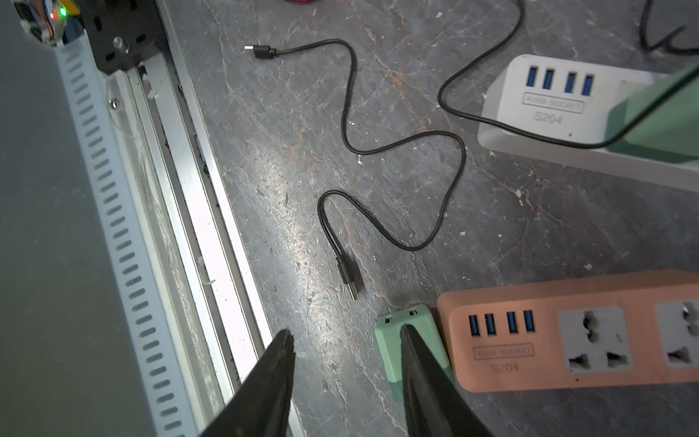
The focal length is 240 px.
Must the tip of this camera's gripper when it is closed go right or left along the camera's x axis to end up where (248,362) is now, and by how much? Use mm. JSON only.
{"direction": "left", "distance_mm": 80}

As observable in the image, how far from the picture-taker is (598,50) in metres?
0.17

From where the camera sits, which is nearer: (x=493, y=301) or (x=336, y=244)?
(x=493, y=301)

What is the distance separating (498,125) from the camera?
0.510ft

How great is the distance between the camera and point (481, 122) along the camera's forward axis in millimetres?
176

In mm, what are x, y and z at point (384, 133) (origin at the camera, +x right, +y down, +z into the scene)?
(33, -58, 195)

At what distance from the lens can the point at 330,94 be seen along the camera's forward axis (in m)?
0.20

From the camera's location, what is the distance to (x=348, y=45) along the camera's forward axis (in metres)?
0.20

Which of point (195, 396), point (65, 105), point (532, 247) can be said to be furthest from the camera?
point (65, 105)

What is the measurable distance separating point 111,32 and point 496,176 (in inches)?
14.29

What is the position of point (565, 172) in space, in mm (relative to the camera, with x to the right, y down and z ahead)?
(159, -26, 175)

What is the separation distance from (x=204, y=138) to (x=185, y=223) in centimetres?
7.3

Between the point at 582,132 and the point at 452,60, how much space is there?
0.322ft

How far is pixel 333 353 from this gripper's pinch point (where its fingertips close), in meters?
0.11

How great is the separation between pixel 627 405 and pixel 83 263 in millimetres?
448

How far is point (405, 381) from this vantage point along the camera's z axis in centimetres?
9.3

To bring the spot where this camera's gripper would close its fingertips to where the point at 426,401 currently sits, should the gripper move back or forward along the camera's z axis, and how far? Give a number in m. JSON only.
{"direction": "back", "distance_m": 0.027}

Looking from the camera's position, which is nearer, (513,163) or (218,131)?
(513,163)

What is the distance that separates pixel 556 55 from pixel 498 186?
0.10 meters

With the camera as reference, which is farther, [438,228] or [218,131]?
[218,131]

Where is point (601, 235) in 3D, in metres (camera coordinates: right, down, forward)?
(0.179, 0.015, 0.169)

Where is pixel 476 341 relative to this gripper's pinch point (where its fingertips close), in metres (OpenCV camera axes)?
(0.082, 0.024, 0.056)

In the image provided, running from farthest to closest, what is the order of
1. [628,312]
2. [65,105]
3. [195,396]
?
1. [65,105]
2. [195,396]
3. [628,312]

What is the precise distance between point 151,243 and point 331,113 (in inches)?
7.71

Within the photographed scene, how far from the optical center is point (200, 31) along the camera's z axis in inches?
8.92

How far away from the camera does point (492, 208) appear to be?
18.0 centimetres

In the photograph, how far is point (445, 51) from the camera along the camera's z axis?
0.628 feet
